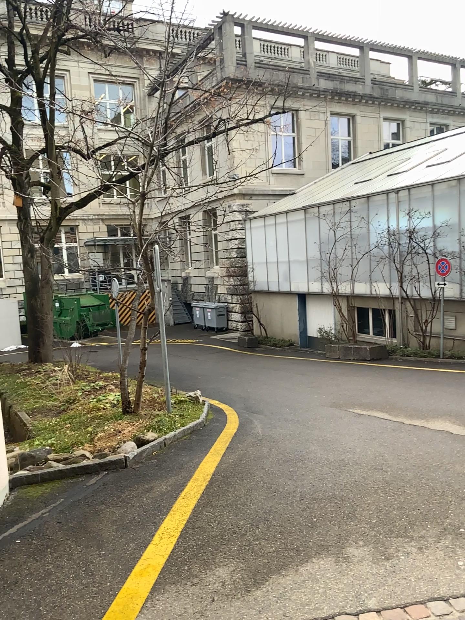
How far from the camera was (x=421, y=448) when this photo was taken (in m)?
4.70

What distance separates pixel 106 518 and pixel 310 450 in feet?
6.79

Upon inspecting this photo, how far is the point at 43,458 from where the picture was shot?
14.8ft

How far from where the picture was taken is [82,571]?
278 cm

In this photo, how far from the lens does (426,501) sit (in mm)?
3531

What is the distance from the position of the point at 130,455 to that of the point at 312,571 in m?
2.41

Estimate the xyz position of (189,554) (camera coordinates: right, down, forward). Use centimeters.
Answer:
(-24, 142, 291)

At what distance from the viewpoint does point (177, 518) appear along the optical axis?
11.0 ft

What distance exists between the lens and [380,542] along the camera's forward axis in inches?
116

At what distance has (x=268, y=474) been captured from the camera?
13.8 feet

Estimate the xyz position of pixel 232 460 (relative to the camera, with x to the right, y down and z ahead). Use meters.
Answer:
(0.01, 1.42, 4.65)

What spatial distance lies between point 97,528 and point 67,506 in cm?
47

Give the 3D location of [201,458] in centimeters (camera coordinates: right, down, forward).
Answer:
(-27, 139, 462)

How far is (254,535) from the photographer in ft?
10.2

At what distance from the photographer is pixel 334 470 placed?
4.23 m
